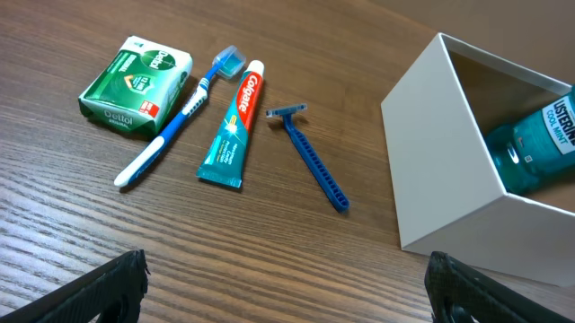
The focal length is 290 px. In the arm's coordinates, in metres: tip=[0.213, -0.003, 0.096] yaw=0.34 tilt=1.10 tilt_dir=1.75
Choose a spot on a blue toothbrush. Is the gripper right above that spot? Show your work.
Blue toothbrush: pixel (226, 65)
Spot straight below the gripper: (231, 314)
Error right in the picture ≈ -0.034 m
Error up in the picture ≈ 0.223 m
Picture right, in the arm's axes = (cos(yaw), sin(yaw)) = (cos(0.34), sin(0.34)) = (0.943, 0.333)
Picture up, in the arm's axes = (-sin(yaw), cos(yaw)) = (-0.333, 0.943)
Move = error right × picture right + error up × picture up = -0.034 × (0.943, 0.333) + 0.223 × (-0.333, 0.943) = (-0.106, 0.199) m
Target = tip + move = (0.213, -0.003) + (-0.106, 0.199) = (0.107, 0.196) m
Distance to move = √((-0.106)² + 0.199²) = 0.225 m
Lined up (within 0.02 m)? 0.225 ≥ 0.02, so no
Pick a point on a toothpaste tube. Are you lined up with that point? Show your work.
Toothpaste tube: pixel (220, 170)
Spot straight below the gripper: (231, 314)
Error right in the picture ≈ -0.021 m
Error up in the picture ≈ 0.099 m
Picture right, in the arm's axes = (cos(yaw), sin(yaw)) = (cos(0.34), sin(0.34)) = (0.943, 0.333)
Picture up, in the arm's axes = (-sin(yaw), cos(yaw)) = (-0.333, 0.943)
Move = error right × picture right + error up × picture up = -0.021 × (0.943, 0.333) + 0.099 × (-0.333, 0.943) = (-0.053, 0.086) m
Target = tip + move = (0.213, -0.003) + (-0.053, 0.086) = (0.160, 0.083) m
Distance to move = √((-0.053)² + 0.086²) = 0.101 m
Lined up (within 0.02 m)? 0.101 ≥ 0.02, so no
